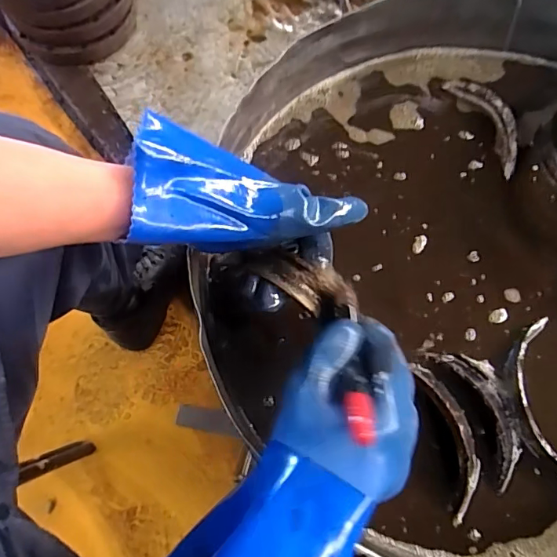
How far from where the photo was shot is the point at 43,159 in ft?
1.050

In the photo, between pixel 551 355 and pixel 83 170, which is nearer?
pixel 83 170

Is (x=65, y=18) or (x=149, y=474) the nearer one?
(x=149, y=474)

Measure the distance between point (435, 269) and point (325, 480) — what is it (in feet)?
0.951

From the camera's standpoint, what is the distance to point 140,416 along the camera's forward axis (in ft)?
2.499

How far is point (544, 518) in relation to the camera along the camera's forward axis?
42.0cm

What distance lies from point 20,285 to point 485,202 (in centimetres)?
47.4

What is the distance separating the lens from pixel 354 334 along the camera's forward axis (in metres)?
0.332

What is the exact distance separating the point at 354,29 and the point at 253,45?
53.0 cm

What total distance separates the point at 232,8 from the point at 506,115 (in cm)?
69.8

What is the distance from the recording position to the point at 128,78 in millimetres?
914

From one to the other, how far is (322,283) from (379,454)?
0.167 m

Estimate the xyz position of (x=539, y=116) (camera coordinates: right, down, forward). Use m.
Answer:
(0.299, -0.186, 0.540)

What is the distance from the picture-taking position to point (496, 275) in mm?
492

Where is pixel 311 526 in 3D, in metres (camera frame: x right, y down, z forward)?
(0.019, 0.143, 0.265)

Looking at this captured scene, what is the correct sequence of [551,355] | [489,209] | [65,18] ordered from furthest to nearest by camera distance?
1. [65,18]
2. [489,209]
3. [551,355]

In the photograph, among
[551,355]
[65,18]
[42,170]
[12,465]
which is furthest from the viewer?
[65,18]

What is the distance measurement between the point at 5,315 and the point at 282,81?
363 mm

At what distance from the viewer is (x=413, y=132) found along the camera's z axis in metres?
0.546

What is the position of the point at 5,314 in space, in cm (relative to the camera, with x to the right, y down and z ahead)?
(-23.0, 3.0, 38.9)

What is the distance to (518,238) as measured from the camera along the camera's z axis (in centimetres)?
50.6

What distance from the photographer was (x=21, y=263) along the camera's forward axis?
374 millimetres

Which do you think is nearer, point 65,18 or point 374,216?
point 374,216
